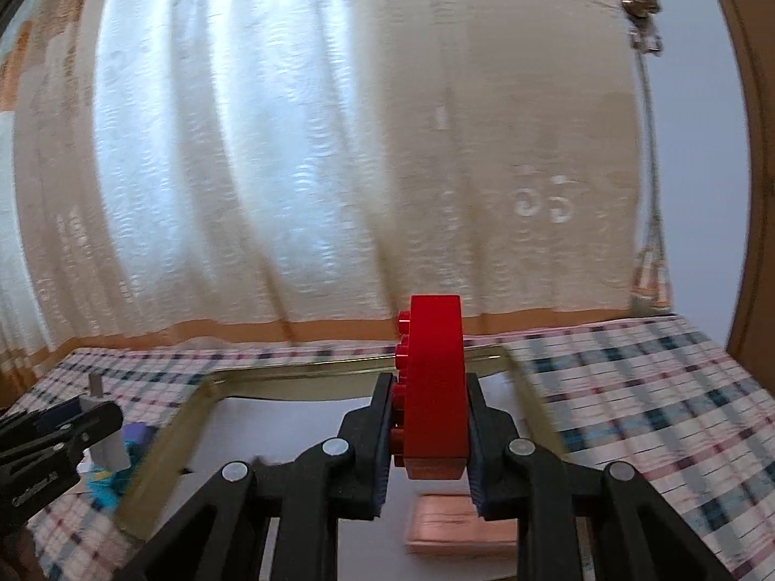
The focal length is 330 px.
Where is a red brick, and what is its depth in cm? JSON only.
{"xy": [435, 385], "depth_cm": 10.2}
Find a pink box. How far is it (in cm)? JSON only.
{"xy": [459, 526], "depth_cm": 15.4}
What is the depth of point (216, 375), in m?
0.272
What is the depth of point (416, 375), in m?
0.104
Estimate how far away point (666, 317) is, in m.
0.377
